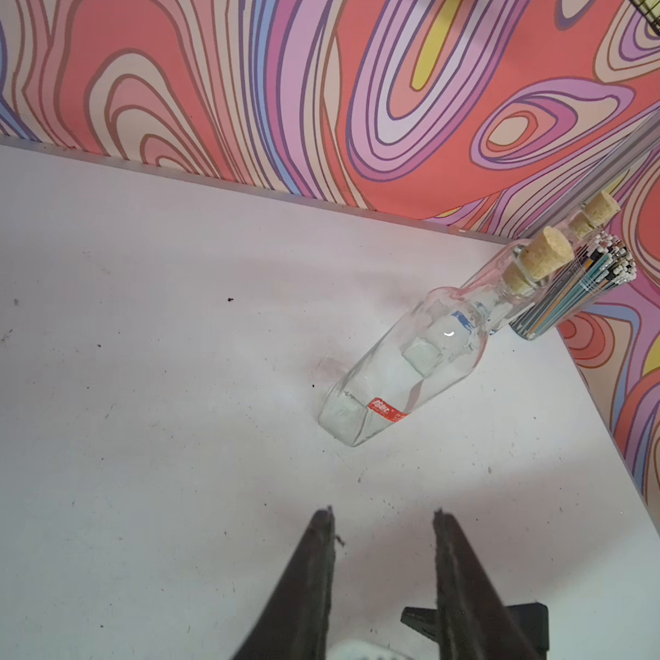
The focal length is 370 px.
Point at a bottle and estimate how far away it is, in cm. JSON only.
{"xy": [427, 353], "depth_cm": 26.1}
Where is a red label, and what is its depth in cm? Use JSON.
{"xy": [379, 406], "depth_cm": 31.2}
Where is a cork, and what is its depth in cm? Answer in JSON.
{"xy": [548, 253], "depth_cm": 19.7}
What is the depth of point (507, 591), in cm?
39.8
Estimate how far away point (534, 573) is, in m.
0.43
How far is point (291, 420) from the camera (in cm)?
36.8
